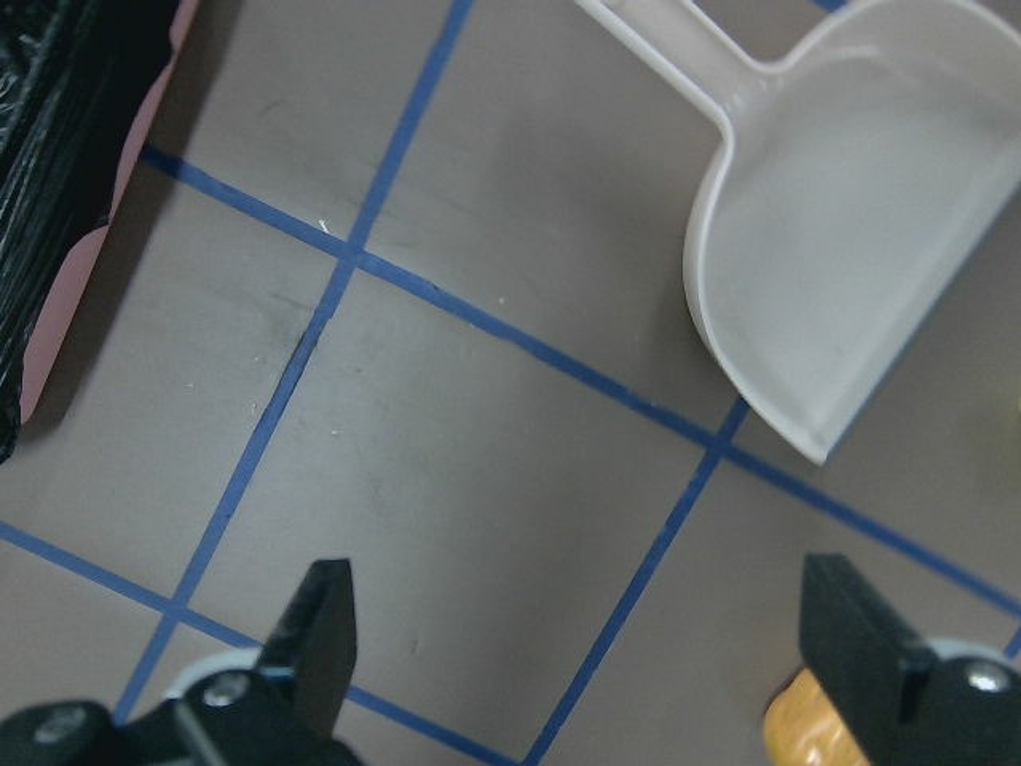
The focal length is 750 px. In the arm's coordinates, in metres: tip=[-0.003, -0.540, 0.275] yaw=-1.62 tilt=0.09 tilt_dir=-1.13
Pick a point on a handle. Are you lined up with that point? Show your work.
Handle: pixel (667, 32)
Spot straight below the gripper: (517, 371)
Gap right in the image ≈ 0.066 m
Gap up in the image ≈ 0.161 m
Image right, in the arm's axes = (cos(yaw), sin(yaw)) = (cos(-1.62), sin(-1.62)) = (-0.049, -0.999)
Image up, in the arm's axes = (-sin(yaw), cos(yaw)) = (0.999, -0.049)
Move = gap right × image right + gap up × image up = 0.066 × (-0.049, -0.999) + 0.161 × (0.999, -0.049) = (0.158, -0.074) m
Goal = tip + move = (-0.003, -0.540) + (0.158, -0.074) = (0.155, -0.614) m
Distance to move = √(0.158² + (-0.074)²) = 0.174 m
Lined up (within 0.02 m)? 0.174 ≥ 0.02, so no
